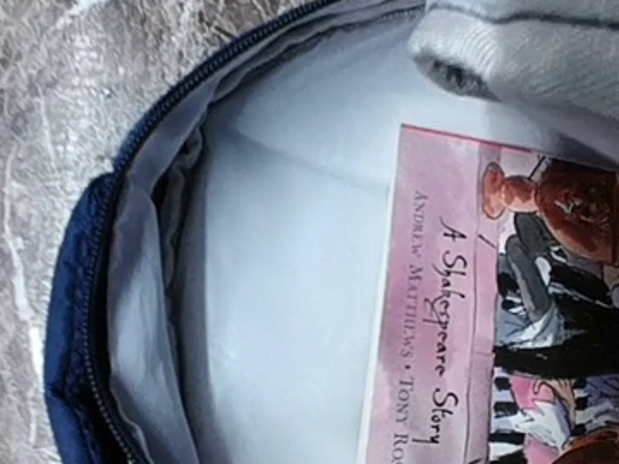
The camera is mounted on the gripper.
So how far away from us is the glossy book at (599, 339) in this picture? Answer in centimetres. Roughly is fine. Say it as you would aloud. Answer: Seventeen centimetres.
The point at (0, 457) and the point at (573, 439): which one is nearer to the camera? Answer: The point at (573, 439).
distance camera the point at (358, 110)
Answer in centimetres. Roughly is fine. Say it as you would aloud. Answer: Nineteen centimetres.
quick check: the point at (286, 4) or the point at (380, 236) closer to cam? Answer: The point at (380, 236).
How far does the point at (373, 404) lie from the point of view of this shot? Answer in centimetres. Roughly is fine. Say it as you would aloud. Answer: Sixteen centimetres.
